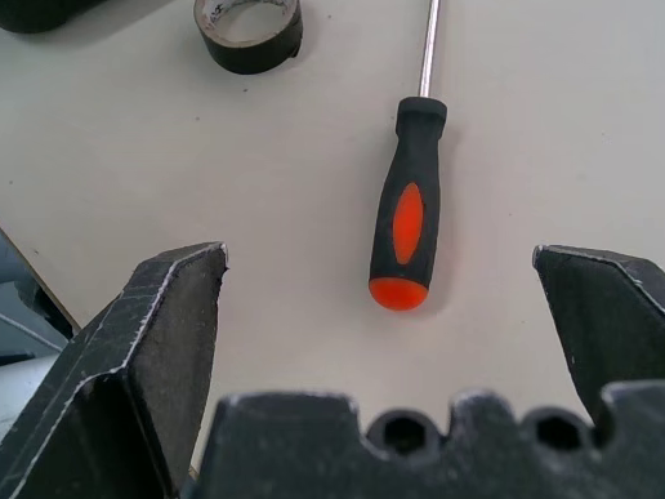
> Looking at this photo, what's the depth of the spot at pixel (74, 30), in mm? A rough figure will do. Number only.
263
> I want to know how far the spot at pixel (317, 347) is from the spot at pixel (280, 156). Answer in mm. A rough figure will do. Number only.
87
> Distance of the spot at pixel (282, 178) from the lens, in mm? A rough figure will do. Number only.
224
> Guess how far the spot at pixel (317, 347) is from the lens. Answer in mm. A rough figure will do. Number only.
195
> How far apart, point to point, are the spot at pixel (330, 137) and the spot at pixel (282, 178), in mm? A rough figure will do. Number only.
29
